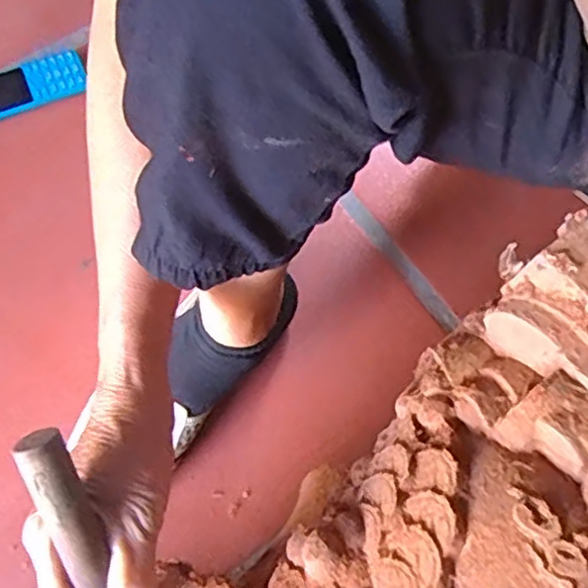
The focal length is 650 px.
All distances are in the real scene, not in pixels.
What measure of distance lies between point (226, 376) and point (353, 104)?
1.066 ft

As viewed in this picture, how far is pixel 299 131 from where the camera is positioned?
221 mm

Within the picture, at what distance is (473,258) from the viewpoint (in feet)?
2.072

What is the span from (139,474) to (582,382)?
0.237 metres

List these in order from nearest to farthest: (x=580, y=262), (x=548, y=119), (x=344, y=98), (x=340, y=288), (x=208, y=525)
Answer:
(x=344, y=98), (x=548, y=119), (x=580, y=262), (x=208, y=525), (x=340, y=288)

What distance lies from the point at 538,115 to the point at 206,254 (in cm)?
17.1

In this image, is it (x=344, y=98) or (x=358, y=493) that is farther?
(x=358, y=493)

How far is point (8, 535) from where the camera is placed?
19.65 inches

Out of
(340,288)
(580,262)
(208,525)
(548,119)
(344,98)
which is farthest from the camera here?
(340,288)

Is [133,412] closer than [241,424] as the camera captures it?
Yes

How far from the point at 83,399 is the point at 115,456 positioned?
0.238 m

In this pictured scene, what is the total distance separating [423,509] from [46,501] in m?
0.188

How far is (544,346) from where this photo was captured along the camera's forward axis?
371 mm

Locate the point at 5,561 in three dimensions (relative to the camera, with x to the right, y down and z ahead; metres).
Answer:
(-0.219, 0.202, 0.493)

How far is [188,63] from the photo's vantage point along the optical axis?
19.1 centimetres

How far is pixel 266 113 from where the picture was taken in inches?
8.26

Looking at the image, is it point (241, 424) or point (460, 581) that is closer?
point (460, 581)

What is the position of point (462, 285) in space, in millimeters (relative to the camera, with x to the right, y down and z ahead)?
(161, -9, 636)

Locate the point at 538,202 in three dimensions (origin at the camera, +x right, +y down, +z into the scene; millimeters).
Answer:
(228, -87, 622)

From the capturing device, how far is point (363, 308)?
579 mm

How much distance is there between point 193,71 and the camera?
19.4 cm

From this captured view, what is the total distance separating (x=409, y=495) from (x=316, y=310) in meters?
0.235

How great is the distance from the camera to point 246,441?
537 millimetres
